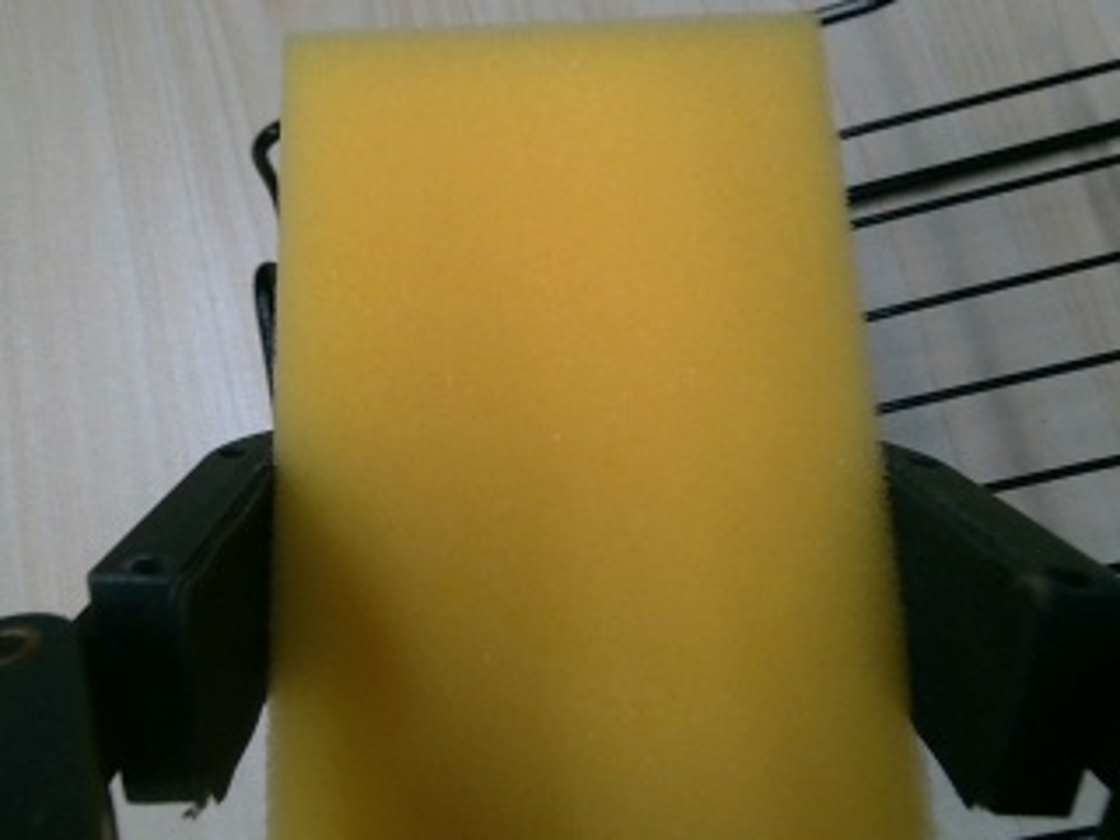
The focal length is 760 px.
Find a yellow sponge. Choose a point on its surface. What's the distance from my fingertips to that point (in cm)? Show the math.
Where the fingertips would meet: at (548, 463), depth: about 11.2 cm
Yellow sponge: at (572, 421), depth: about 8.0 cm
Forward = object depth - fingertip depth = 8.0 - 11.2 = -3.2 cm
Right of the fingertips: about 0.0 cm
Down from the fingertips: about -0.6 cm
Distance = sqrt(forward^2 + right^2 + down^2) = sqrt((-3.2)^2 + 0.0^2 + (-0.6)^2) = 3.3 cm
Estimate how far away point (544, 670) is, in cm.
7.7
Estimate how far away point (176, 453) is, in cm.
18.9
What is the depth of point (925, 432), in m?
0.166
